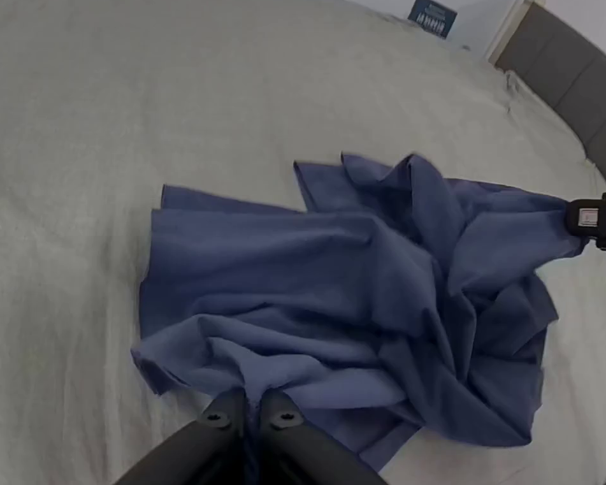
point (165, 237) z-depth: 21.8 cm
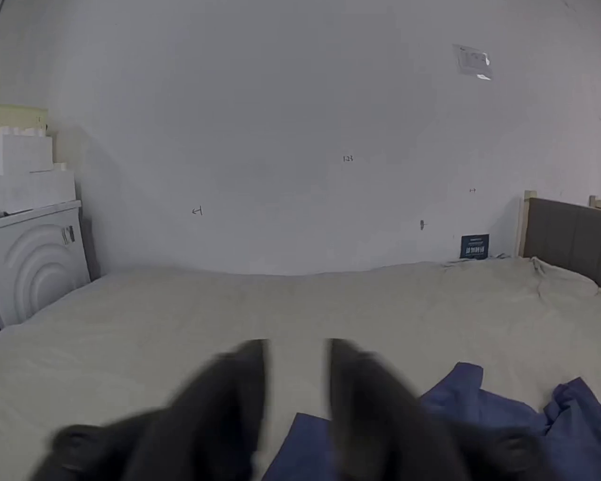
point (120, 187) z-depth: 107.6 cm
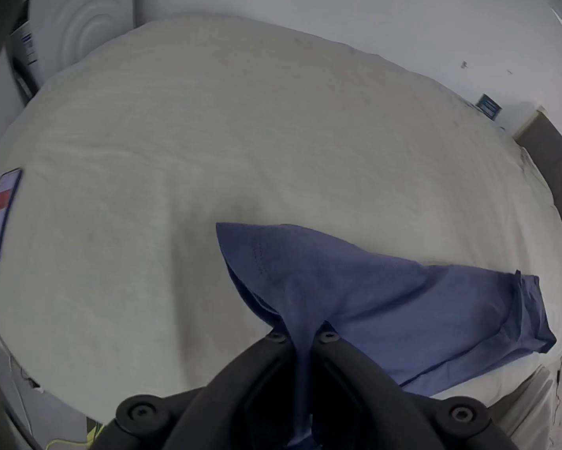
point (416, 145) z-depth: 38.5 cm
